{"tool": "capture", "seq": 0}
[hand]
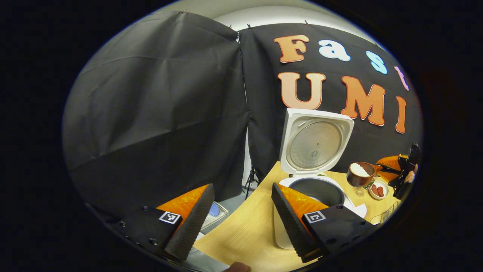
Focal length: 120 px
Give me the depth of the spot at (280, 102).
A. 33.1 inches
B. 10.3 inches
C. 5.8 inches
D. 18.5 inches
A
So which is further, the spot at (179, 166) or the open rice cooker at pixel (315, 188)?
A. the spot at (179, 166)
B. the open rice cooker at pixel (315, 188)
A
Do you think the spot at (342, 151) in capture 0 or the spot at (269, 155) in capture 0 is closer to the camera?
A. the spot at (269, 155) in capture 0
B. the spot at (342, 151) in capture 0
B
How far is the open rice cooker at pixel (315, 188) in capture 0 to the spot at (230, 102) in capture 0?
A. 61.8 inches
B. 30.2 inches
B
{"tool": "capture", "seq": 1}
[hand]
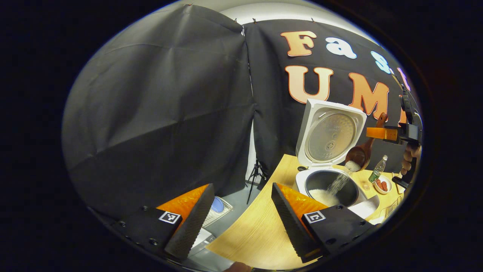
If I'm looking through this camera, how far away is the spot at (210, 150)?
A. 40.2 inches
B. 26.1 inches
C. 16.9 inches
B
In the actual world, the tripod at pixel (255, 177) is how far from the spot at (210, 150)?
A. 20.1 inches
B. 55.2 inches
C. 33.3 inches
C
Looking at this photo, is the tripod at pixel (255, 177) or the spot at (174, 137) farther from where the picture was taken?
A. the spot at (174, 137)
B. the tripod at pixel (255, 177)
B
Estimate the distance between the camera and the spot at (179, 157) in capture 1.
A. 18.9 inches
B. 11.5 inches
A
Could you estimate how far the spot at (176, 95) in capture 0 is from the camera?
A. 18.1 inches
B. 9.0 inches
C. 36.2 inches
A
